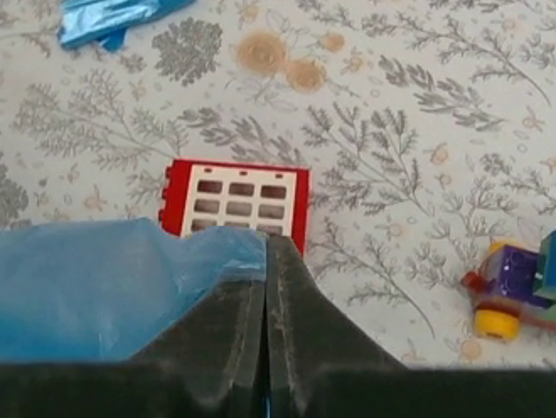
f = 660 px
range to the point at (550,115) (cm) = 50.1
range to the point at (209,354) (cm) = 8.4
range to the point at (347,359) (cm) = 8.3
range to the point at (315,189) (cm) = 48.6
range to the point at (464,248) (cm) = 46.8
